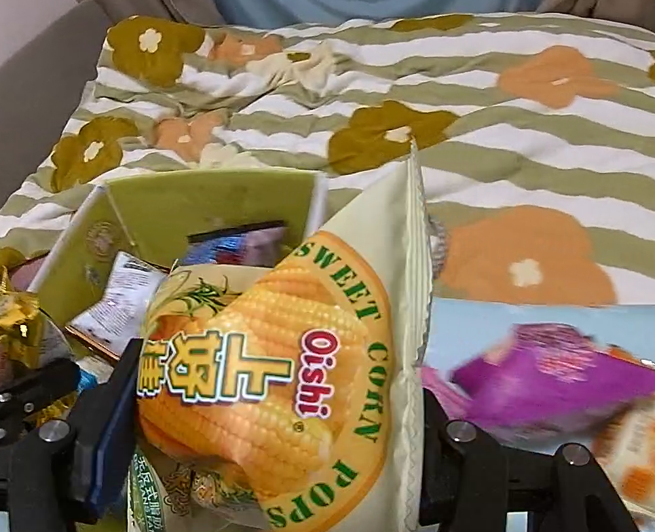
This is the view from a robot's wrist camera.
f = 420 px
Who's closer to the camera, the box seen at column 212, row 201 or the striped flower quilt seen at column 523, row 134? the box
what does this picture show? a black gripper holds a yellow oishi sweet corn snack bag over a green box of packets, with a striped floral bedspread behind it.
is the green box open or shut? it's open.
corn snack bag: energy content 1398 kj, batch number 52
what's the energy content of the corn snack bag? 1398 kj
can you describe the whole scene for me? a gripper with black jaws is holding a bag of oishi sweet corn snacks in front of an open green box with other packets in it. a purple packet and some other packaging lie on a light blue surface to the right. behind it all is a bedspread with green and white stripes and big orange and brown flowers.
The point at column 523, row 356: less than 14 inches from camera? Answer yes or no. yes
